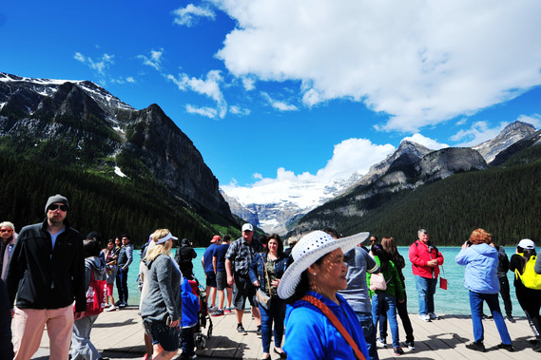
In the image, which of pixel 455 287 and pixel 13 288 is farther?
pixel 455 287

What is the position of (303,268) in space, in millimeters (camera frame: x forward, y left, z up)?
(2136, -222, -626)

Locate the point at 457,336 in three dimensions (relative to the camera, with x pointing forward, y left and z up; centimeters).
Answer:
(791, -461, -394)

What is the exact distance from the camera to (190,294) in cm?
624

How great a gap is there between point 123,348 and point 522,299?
9.56m

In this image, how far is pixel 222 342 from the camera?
23.4 ft

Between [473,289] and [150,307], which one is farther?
[473,289]

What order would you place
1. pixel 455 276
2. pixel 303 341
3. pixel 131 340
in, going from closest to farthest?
pixel 303 341 → pixel 131 340 → pixel 455 276

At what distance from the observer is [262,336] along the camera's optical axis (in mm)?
5942

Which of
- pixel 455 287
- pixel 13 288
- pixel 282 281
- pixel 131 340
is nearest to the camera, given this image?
pixel 282 281

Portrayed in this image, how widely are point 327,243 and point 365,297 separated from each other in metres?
3.27

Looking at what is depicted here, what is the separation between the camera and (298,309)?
1971 millimetres

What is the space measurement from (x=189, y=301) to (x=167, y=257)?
80.7 inches

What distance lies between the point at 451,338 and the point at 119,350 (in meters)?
7.85

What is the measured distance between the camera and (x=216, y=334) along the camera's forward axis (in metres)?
7.77

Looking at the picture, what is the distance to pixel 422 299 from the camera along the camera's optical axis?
987 cm

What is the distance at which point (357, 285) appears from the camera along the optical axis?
4.93 metres

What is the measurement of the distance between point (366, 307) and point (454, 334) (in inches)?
192

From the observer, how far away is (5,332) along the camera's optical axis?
8.42ft

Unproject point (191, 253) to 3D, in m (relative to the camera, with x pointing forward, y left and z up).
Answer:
(7.76, 2.09, -1.95)

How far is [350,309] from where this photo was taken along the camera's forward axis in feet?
7.80

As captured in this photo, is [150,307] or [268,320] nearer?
[150,307]

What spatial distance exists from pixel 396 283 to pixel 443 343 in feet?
7.13
